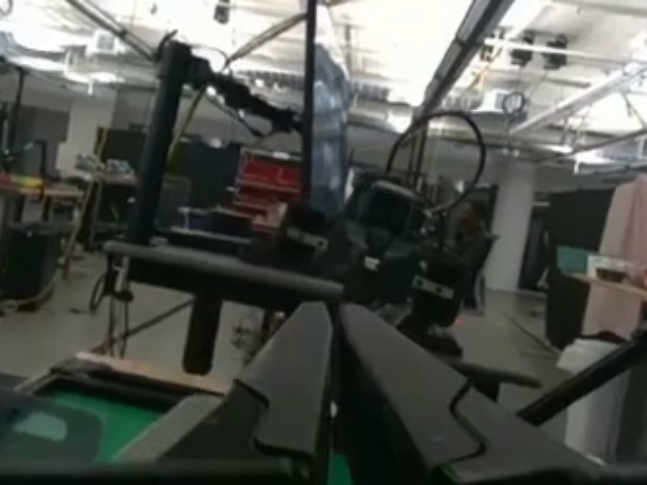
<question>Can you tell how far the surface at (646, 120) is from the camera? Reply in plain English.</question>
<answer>About 17.2 feet from the camera.</answer>
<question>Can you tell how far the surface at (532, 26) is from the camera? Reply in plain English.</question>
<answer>About 17.1 feet from the camera.</answer>
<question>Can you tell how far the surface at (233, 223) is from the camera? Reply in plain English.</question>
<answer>About 4.9 feet from the camera.</answer>
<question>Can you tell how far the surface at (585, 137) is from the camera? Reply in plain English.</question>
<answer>About 17.6 feet from the camera.</answer>
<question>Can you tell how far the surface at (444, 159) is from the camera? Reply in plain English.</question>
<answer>About 18.9 feet from the camera.</answer>
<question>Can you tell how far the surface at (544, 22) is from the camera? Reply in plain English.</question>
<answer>About 16.9 feet from the camera.</answer>
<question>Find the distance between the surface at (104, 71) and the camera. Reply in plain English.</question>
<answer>Roughly 17.4 feet.</answer>
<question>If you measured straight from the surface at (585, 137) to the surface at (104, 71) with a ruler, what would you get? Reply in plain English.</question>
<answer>Just about 13.4 feet.</answer>
